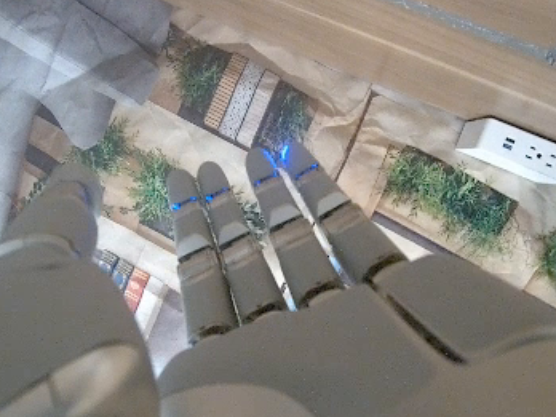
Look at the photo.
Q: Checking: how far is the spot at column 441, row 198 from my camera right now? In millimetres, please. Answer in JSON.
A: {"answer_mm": 595}
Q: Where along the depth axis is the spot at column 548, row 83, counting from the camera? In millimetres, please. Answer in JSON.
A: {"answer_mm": 374}
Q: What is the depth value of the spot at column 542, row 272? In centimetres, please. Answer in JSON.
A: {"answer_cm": 59.8}
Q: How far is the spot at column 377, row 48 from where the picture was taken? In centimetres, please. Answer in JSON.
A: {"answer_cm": 45.3}
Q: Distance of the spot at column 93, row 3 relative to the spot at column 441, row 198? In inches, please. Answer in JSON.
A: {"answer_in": 25.9}
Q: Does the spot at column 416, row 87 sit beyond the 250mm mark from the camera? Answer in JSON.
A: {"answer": true}
